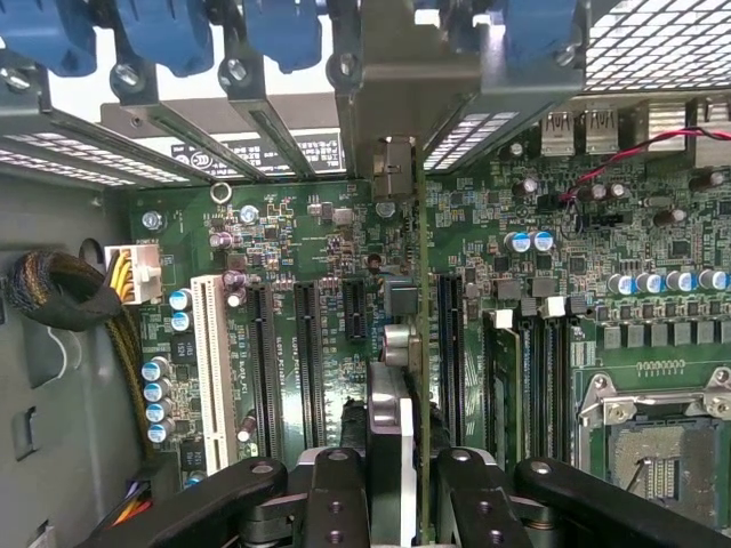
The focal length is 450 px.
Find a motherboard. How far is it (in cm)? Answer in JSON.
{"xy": [310, 228], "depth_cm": 19.3}
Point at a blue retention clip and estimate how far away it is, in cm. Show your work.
Location: (280, 27)
Edge pixels: (248, 37), (321, 37)
Span in pixels = 321 - 248 = 73 px
Physical span ≈ 1.2 cm
Depth = focal length · physical span / span in pixels = 450 · 1.2 / 73 = 7.4 cm
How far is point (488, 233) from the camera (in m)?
0.195
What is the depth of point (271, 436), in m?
0.198
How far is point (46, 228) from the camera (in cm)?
15.1
